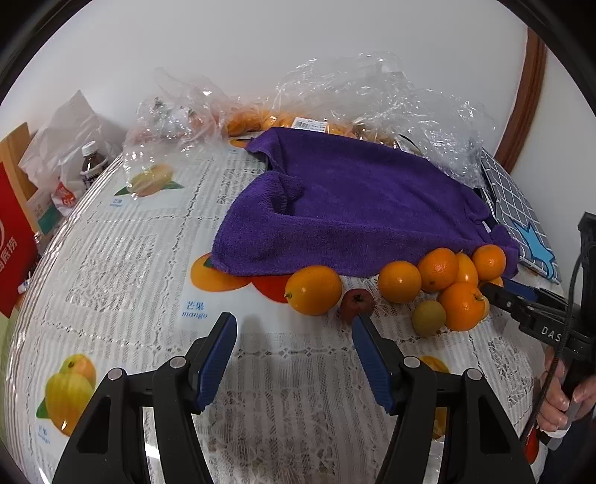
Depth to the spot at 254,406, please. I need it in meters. 0.105 m
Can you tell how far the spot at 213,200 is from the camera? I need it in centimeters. 21.3 cm
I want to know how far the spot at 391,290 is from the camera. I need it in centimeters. 15.3 cm
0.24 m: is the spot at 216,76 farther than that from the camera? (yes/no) yes
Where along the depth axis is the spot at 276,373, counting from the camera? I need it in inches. 4.7 in
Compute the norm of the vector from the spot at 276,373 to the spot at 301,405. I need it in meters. 0.024 m
